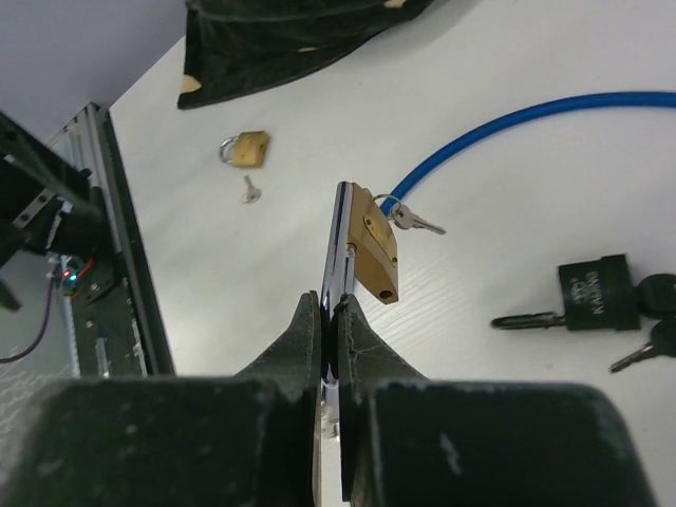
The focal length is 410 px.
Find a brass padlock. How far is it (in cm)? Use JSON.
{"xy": [370, 231], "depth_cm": 21.2}
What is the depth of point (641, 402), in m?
0.295
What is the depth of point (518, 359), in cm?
33.8
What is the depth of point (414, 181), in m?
0.419
